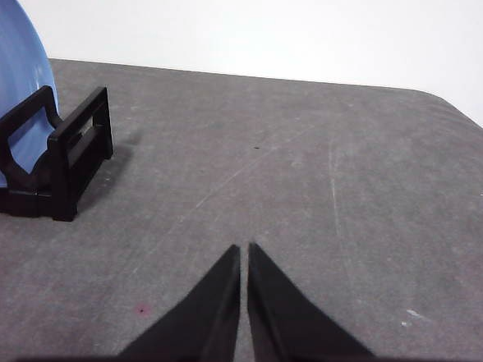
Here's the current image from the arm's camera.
Prompt: Calculate the end-effector-frame translation, excluding approach, that aligns the gripper with the blue plate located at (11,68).
1) right: 228 millimetres, then up: 31 millimetres 2) left: 228 millimetres, then down: 31 millimetres 3) left: 228 millimetres, then up: 31 millimetres 4) right: 228 millimetres, then down: 31 millimetres
Response: 3

